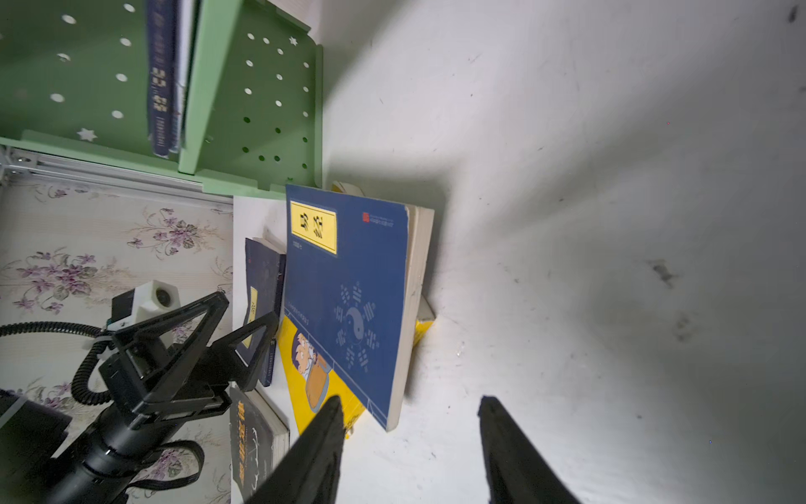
The shelved navy book near (x=359, y=240) stays put; if you carried the dark book near (x=163, y=48) there, would you move it right or left across the image?
=> right
Would getting the shelved navy book near (x=359, y=240) to the dark book near (x=163, y=48) involve moving it closer to the camera or farther from the camera?
=> closer
Which vertical image direction gets the gripper out of the way of the dark book near (x=163, y=48)?
=> down
Compared with the shelved navy book near (x=359, y=240), is the dark book near (x=163, y=48) down or up in the picture?
=> up
